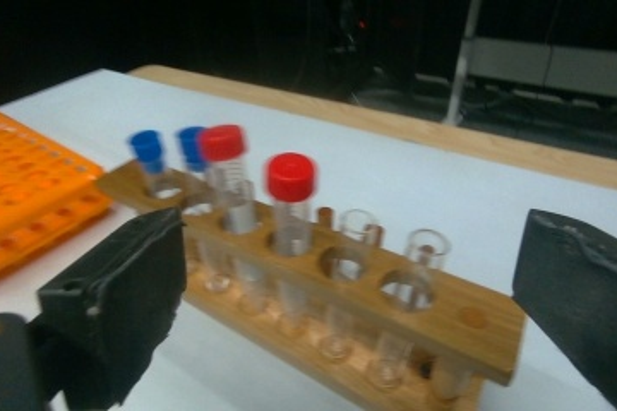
Q: If you faced the camera, which of your ears, left or right, would be farther from the wooden rack at <465, 333>?
A. left
B. right
A: B
Q: On which side should I place a label so it sits over the wooden rack at <465, 333>, right or left?
A. left
B. right
A: B
